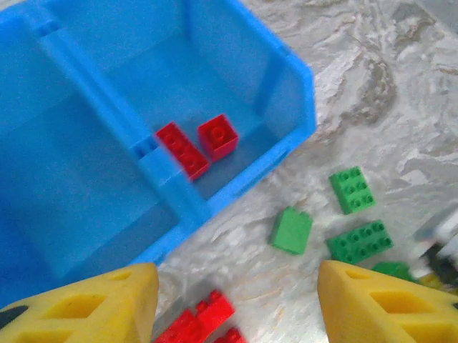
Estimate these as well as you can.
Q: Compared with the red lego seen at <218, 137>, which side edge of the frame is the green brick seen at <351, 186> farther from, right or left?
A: left
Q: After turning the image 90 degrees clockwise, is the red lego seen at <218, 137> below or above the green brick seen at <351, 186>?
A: above
